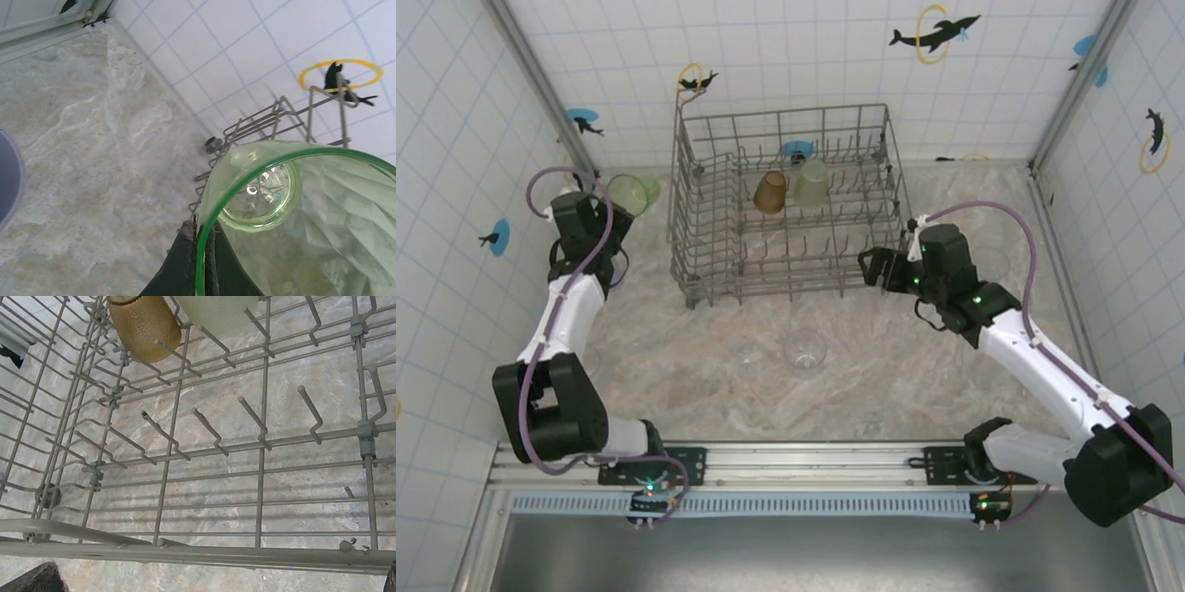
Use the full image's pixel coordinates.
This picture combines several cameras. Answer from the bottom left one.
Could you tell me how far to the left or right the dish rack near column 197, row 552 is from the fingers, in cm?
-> left 1.2 centimeters
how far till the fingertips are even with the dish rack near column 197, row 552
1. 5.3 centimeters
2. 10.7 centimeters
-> 1
